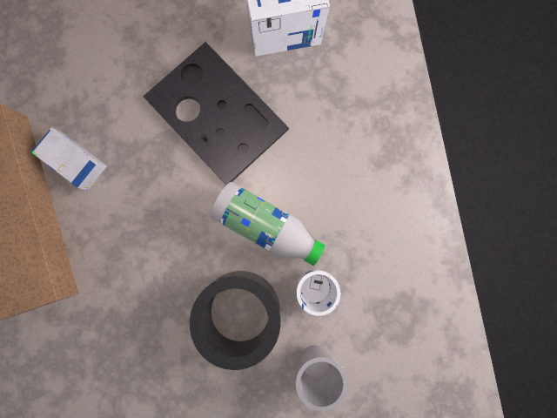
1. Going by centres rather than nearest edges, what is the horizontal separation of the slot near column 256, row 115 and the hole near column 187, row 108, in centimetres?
Approximately 9 centimeters.
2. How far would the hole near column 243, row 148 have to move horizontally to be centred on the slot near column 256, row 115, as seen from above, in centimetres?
Approximately 5 centimeters.
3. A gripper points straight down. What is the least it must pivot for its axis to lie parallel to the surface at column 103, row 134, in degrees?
Approximately 90°.
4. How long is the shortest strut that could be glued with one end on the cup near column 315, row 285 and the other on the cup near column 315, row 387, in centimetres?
Approximately 4 centimeters.
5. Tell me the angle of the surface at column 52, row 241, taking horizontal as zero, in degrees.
Approximately 90°.
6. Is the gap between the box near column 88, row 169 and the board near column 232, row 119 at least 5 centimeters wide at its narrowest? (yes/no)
Yes.
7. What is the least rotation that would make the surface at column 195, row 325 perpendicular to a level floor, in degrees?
Approximately 90°.
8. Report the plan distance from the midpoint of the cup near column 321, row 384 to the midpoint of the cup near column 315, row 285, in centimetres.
Approximately 9 centimeters.
